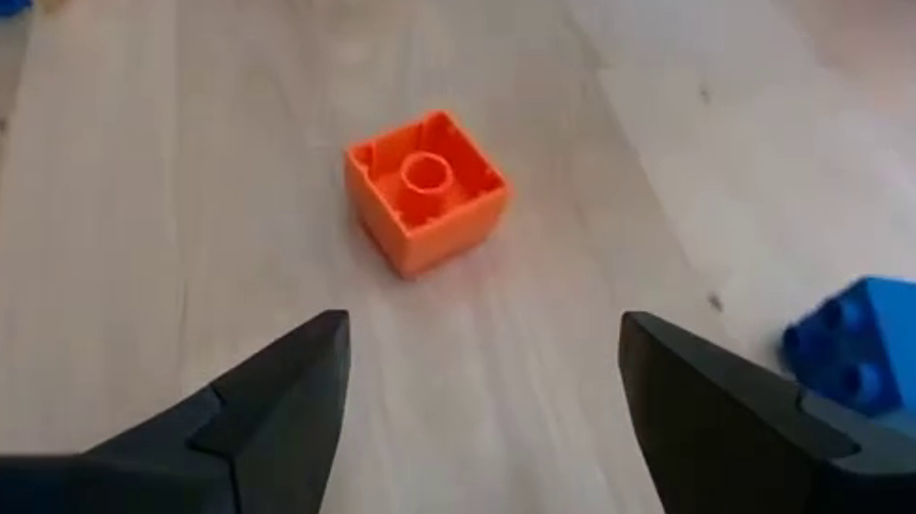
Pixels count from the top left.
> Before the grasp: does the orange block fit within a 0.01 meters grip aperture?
No
